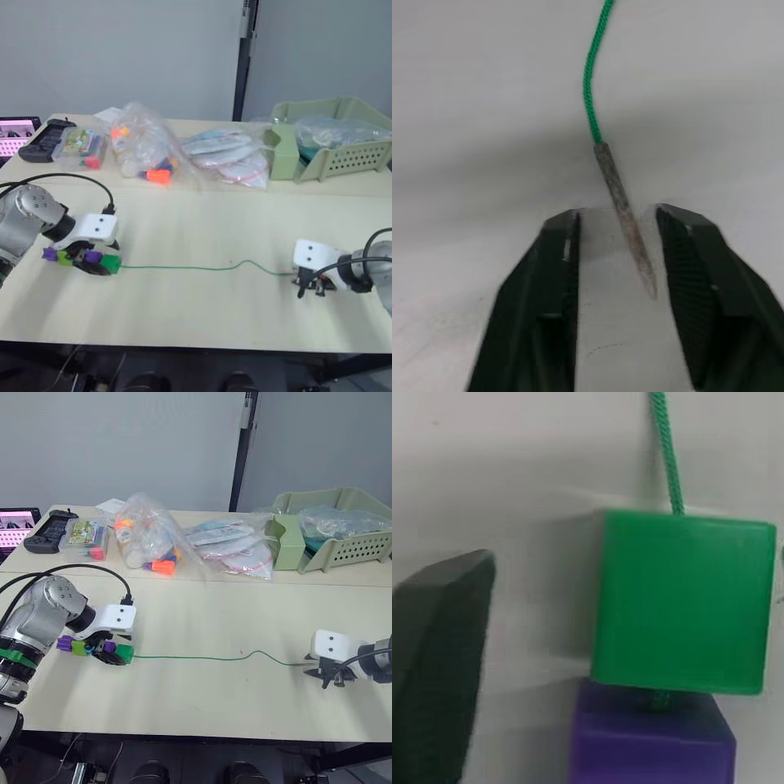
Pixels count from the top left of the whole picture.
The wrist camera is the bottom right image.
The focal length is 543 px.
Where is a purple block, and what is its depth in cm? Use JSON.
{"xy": [654, 769], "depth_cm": 9.5}
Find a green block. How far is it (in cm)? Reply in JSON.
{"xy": [683, 600], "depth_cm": 9.2}
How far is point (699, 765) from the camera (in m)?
0.09
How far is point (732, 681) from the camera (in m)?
0.10
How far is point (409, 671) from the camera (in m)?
0.06
